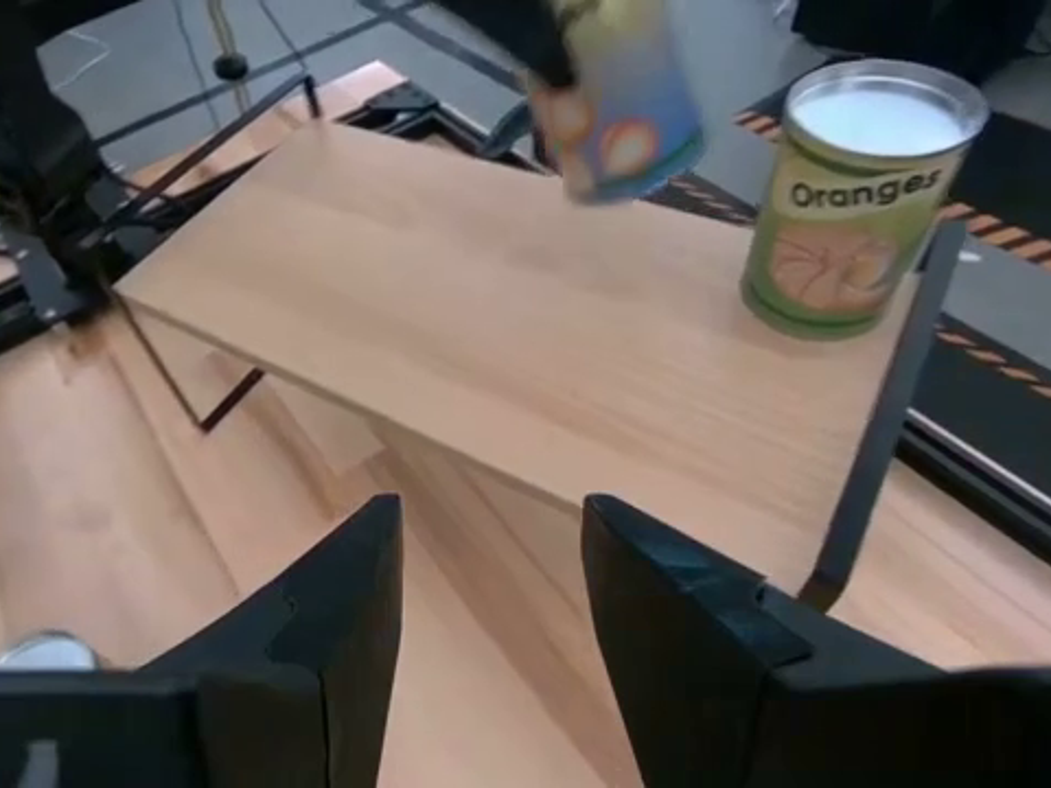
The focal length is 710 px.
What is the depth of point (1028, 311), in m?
1.534
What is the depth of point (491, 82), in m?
2.486
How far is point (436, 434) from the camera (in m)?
0.331
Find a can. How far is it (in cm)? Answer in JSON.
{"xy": [885, 117], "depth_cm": 27.0}
